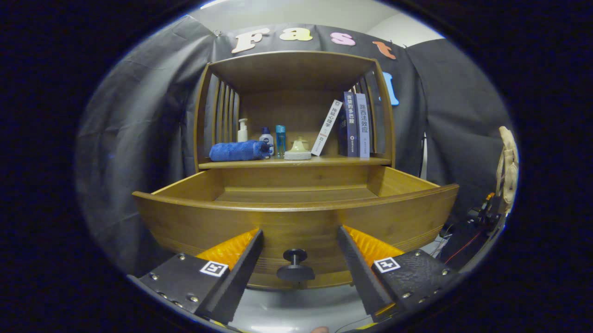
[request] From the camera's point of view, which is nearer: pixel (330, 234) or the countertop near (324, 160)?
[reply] Pixel (330, 234).
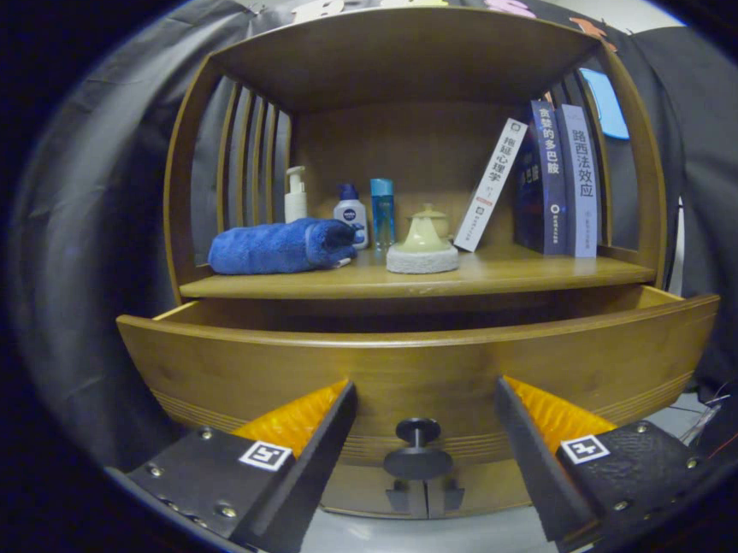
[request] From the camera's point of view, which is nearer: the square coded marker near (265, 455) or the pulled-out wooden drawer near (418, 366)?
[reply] The square coded marker.
